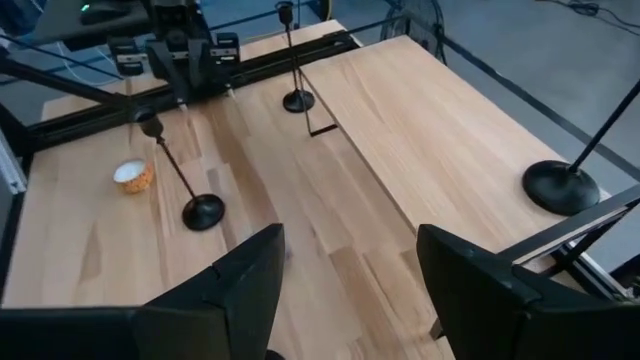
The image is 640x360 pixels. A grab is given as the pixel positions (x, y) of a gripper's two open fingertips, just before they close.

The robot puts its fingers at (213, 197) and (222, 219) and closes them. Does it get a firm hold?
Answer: No

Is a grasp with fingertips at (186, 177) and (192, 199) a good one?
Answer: Yes

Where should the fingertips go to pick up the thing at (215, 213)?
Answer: [[175, 188], [202, 189]]

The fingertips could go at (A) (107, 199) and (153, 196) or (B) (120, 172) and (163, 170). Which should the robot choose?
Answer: B

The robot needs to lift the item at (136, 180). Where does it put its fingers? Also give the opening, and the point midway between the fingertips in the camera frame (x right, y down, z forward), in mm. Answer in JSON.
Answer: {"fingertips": [[116, 193], [158, 167]], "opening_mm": 81, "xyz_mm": [-342, -2, 585]}

